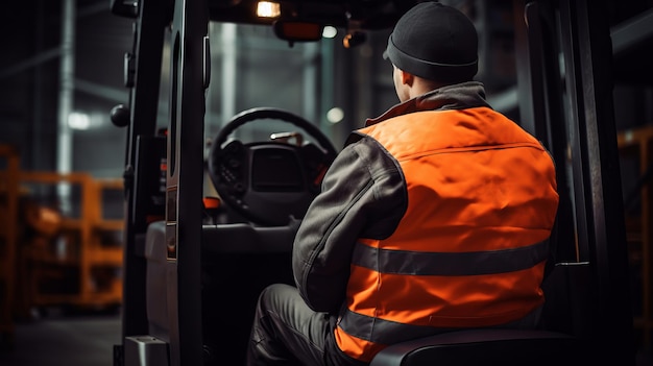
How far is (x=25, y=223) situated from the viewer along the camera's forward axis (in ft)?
35.5

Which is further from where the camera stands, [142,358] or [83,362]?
[83,362]

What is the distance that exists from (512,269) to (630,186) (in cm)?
765

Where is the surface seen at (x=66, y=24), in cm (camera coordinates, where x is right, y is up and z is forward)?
(-592, 360, 1722)

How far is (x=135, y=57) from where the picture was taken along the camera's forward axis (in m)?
3.22

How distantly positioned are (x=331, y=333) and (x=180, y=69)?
89 cm

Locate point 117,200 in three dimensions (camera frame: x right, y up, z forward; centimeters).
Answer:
(-492, -42, 1783)

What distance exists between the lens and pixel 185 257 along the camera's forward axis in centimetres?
220

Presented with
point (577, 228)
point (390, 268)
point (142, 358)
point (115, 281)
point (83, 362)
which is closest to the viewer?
point (390, 268)

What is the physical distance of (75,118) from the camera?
1797cm

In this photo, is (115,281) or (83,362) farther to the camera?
(115,281)

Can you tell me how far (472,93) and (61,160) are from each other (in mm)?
16262

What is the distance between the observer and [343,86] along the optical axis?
13.6 meters

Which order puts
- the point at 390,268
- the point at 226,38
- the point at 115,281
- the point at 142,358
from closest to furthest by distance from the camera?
1. the point at 390,268
2. the point at 142,358
3. the point at 115,281
4. the point at 226,38

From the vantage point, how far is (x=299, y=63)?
20.1 m

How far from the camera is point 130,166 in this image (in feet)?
10.6

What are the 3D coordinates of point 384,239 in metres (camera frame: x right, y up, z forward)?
(0.14, -0.14, 1.83)

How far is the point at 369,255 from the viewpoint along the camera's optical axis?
6.07 ft

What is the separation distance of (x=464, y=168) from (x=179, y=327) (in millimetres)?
955

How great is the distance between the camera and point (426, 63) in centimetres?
194

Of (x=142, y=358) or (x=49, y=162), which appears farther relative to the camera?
(x=49, y=162)

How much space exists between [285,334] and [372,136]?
824 mm

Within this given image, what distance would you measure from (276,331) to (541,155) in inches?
40.2
